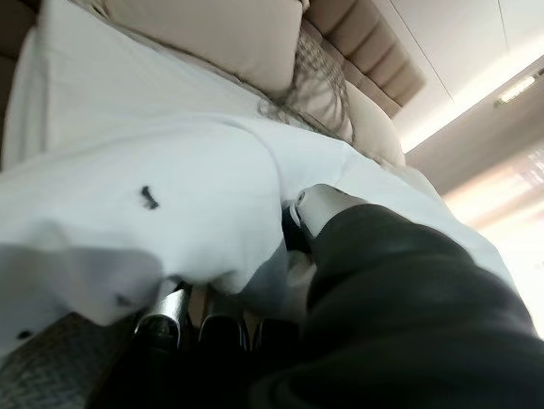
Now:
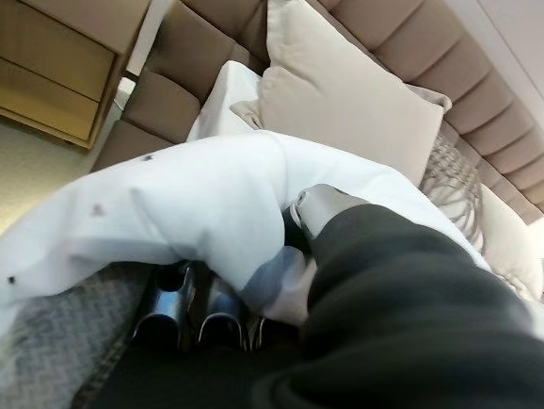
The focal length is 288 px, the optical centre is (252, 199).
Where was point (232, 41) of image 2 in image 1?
out of view
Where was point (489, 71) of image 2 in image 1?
out of view
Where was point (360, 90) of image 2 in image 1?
out of view
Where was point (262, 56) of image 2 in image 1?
out of view
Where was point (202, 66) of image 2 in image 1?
out of view
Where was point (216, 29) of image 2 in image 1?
out of view
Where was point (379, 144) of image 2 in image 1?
[244, 35]
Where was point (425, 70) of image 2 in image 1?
out of view
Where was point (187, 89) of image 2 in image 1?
out of view
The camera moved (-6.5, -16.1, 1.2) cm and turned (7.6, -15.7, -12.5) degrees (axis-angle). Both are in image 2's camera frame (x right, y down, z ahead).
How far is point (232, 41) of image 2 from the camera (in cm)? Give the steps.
In image 1: out of view, so can't triangulate
Depth by eye: about 81.6 cm
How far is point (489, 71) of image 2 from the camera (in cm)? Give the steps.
In image 1: out of view, so can't triangulate
Depth by eye: about 94.0 cm
